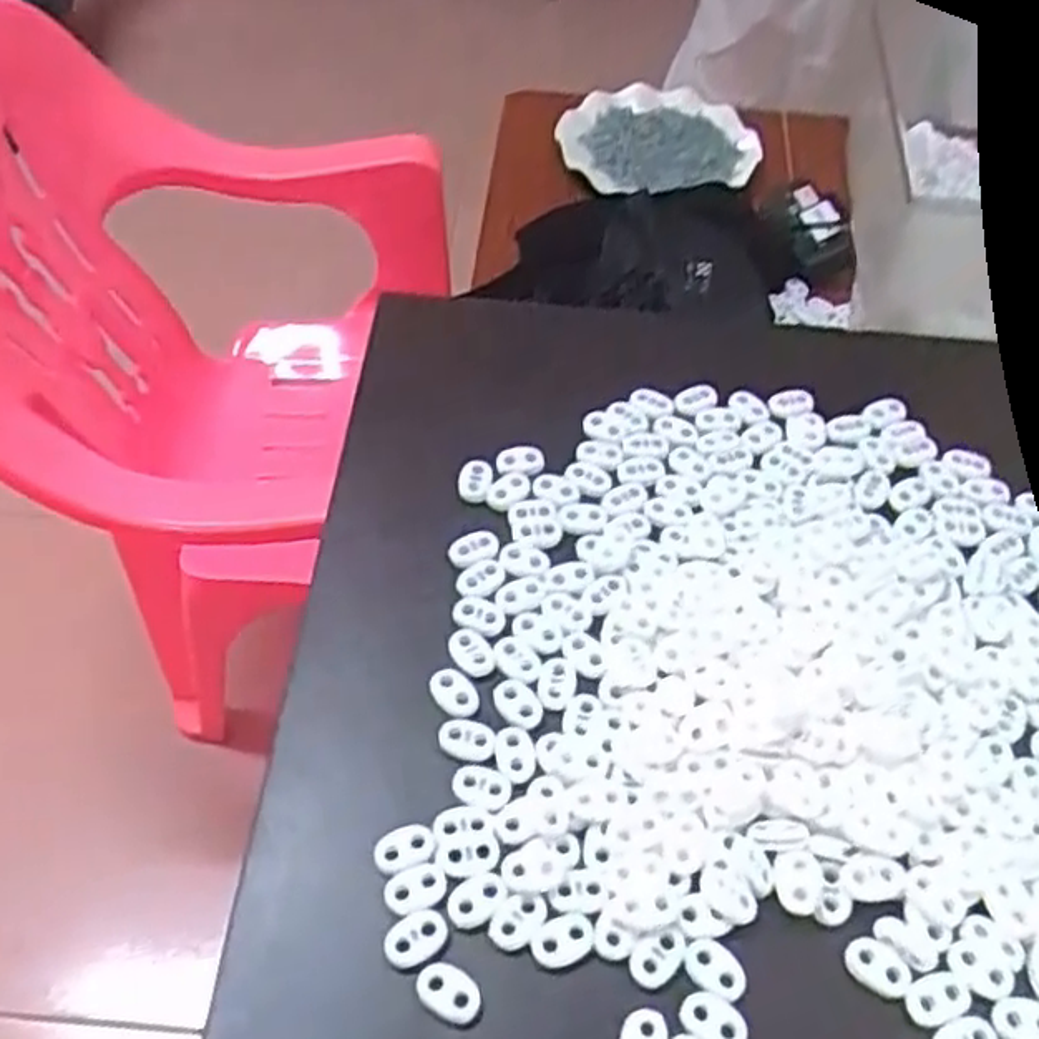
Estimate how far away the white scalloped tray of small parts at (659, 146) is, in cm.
103.9
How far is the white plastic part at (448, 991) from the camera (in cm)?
36.1
